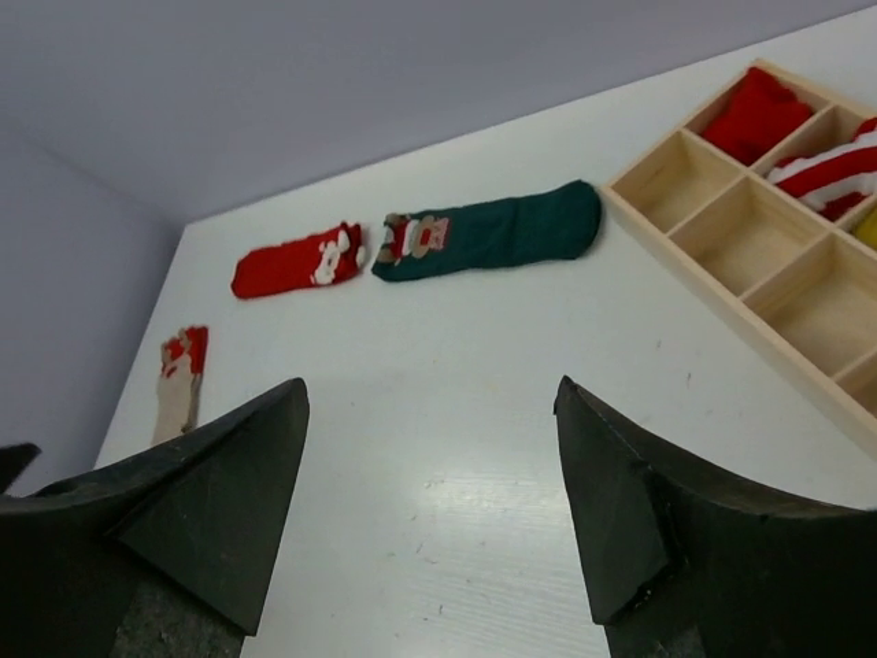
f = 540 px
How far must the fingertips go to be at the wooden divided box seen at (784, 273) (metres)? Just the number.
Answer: 0.319
